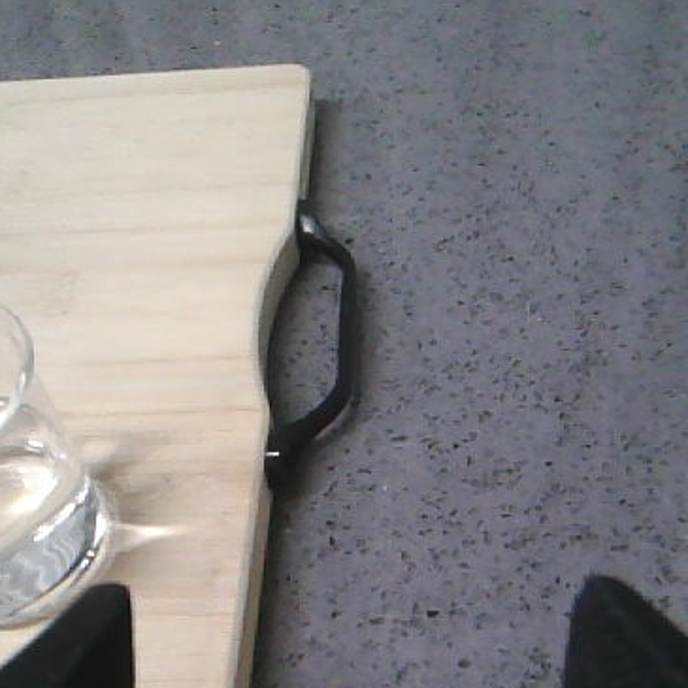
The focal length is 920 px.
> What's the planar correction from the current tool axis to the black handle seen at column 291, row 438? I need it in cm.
You'd move 1.8cm to the left and 2.8cm down.
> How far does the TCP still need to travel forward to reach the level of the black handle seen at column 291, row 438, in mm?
131mm in the pointing direction.
